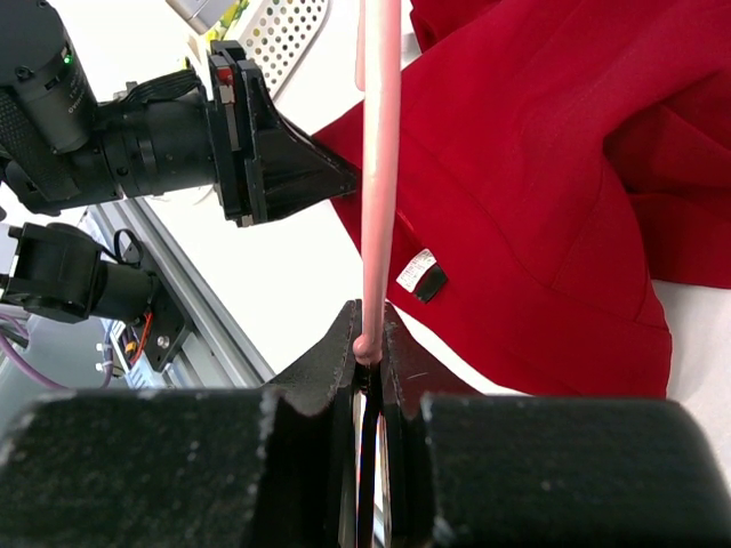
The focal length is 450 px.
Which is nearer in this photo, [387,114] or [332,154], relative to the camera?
[387,114]

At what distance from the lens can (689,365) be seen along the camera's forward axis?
22.5 centimetres

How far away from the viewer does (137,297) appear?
50.9 centimetres

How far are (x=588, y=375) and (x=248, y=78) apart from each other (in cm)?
24.6

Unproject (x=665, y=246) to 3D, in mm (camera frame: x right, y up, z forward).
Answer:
(168, -4, 241)

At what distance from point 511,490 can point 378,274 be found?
6.8cm

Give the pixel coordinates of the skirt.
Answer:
[537, 194]

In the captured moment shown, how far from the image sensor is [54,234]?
0.433m

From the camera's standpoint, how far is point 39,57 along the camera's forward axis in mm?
204

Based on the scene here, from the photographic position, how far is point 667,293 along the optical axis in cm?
24.2

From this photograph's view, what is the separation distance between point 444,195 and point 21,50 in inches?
9.26

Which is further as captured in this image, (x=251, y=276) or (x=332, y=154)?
(x=251, y=276)

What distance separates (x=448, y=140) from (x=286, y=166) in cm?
11.2

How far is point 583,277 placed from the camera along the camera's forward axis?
0.244 m

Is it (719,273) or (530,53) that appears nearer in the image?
(719,273)

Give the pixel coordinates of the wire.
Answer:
[379,171]

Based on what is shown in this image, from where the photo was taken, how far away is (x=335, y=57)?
1.616 feet

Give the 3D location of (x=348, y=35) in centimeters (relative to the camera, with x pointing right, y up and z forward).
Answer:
(-1.1, 21.8, 49.1)

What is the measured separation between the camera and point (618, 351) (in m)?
0.232
